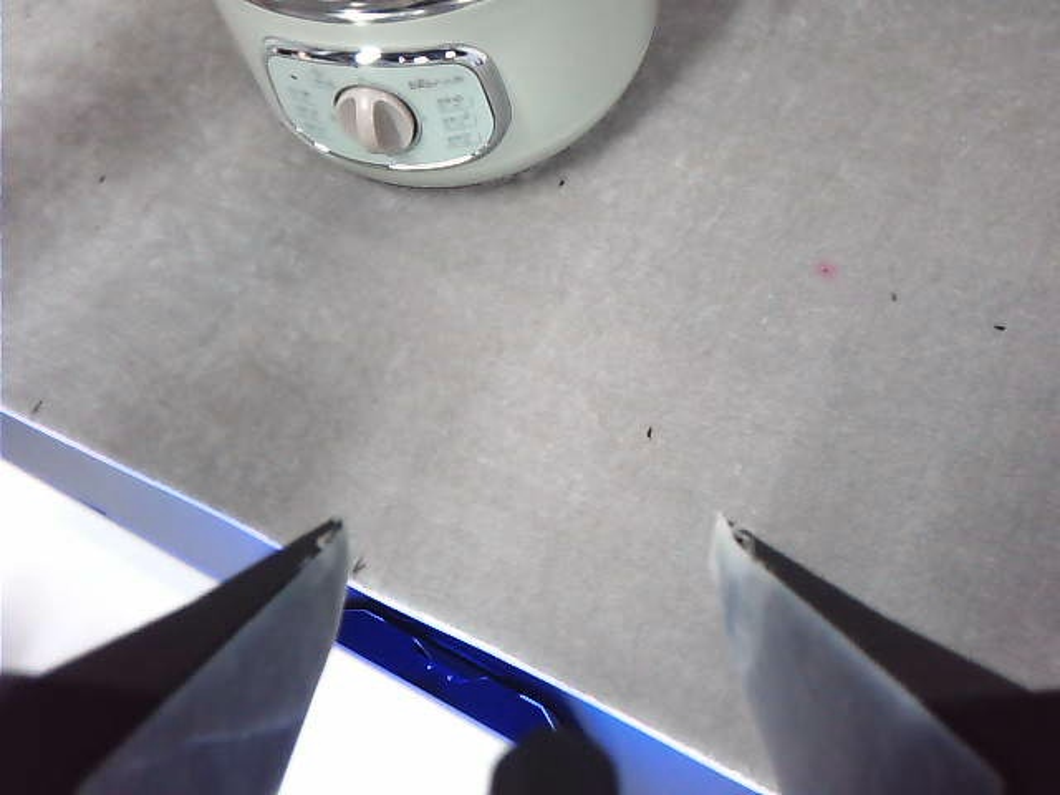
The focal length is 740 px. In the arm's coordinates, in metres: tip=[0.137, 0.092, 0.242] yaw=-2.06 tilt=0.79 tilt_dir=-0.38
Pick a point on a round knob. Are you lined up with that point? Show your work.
Round knob: at (376, 120)
Spot straight below the gripper: (589, 655)
Gap right in the picture ≈ -0.095 m
Gap up in the picture ≈ 0.235 m
Picture right, in the arm's axes = (cos(yaw), sin(yaw)) = (cos(-2.06), sin(-2.06)) = (-0.470, -0.883)
Picture up, in the arm's axes = (-sin(yaw), cos(yaw)) = (0.883, -0.470)
Move = gap right · picture right + gap up · picture up = -0.095 · (-0.470, -0.883) + 0.235 · (0.883, -0.470) = (0.252, -0.027) m
Goal = tip + move = (0.137, 0.092) + (0.252, -0.027) = (0.389, 0.065) m
Length of the move = √(0.252² + (-0.027)²) = 0.253 m
Lined up (within 0.02 m)? 0.253 ≥ 0.02, so no
